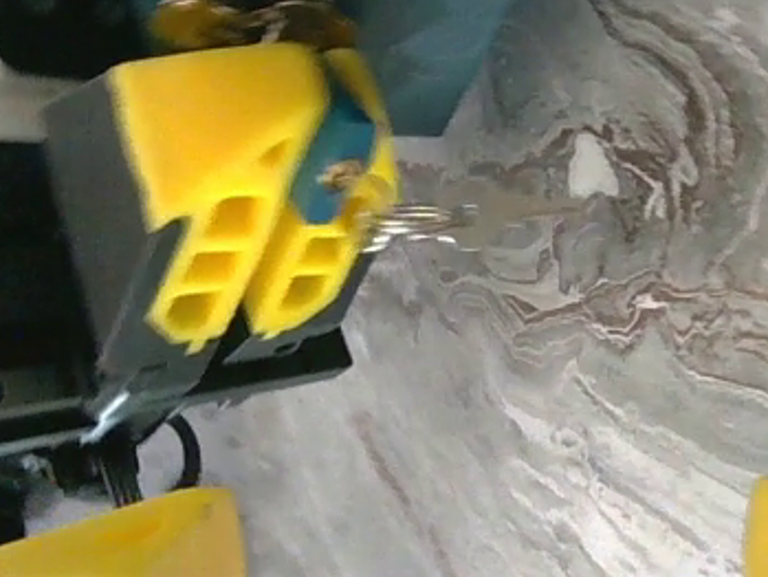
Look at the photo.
Prompt: After going 10 in forward, am I still short of the thin key at 489,208?
A: No
B: Yes
Response: A: No

